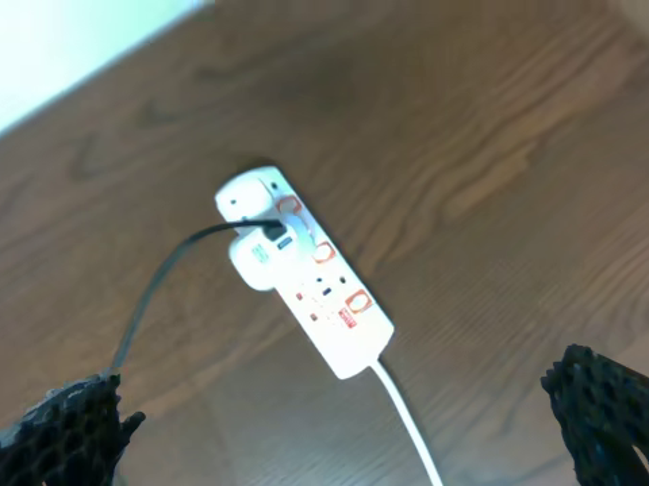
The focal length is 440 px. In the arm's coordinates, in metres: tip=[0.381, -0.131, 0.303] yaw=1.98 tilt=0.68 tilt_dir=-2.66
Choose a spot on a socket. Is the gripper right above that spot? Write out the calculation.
Socket: pixel (311, 297)
Spot straight below the gripper: (341, 364)
Offset right in the image ~ -0.025 m
Offset up in the image ~ 0.057 m
Image right, in the arm's axes = (cos(yaw), sin(yaw)) = (cos(1.98), sin(1.98)) = (-0.398, 0.917)
Image up, in the arm's axes = (-sin(yaw), cos(yaw)) = (-0.917, -0.398)
Move = offset right * image right + offset up * image up = -0.025 * (-0.398, 0.917) + 0.057 * (-0.917, -0.398) = (-0.042, -0.046) m
New position = tip + move = (0.381, -0.131) + (-0.042, -0.046) = (0.339, -0.177) m
Distance to move = sqrt((-0.042)**2 + (-0.046)**2) = 0.062 m
Lined up (within 0.02 m)? 0.062 >= 0.02, so no
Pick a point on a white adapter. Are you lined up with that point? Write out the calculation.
White adapter: pixel (250, 203)
Spot straight below the gripper: (341, 364)
Offset right in the image ~ -0.082 m
Offset up in the image ~ 0.142 m
Image right, in the arm's axes = (cos(yaw), sin(yaw)) = (cos(1.98), sin(1.98)) = (-0.398, 0.917)
Image up, in the arm's axes = (-sin(yaw), cos(yaw)) = (-0.917, -0.398)
Move = offset right * image right + offset up * image up = -0.082 * (-0.398, 0.917) + 0.142 * (-0.917, -0.398) = (-0.098, -0.132) m
New position = tip + move = (0.381, -0.131) + (-0.098, -0.132) = (0.283, -0.263) m
Distance to move = sqrt((-0.098)**2 + (-0.132)**2) = 0.164 m
Lined up (within 0.02 m)? 0.164 >= 0.02, so no
